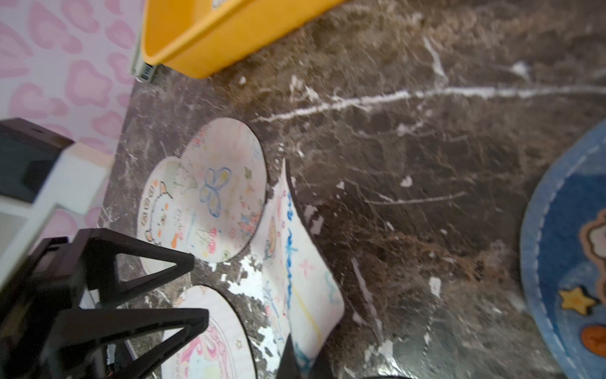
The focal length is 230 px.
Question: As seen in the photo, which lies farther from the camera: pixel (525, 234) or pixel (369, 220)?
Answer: Pixel (369, 220).

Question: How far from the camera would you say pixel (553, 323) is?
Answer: Roughly 4.7 inches.

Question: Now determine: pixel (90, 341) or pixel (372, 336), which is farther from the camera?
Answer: Pixel (372, 336).

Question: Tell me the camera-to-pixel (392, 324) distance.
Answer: Roughly 6.4 inches.

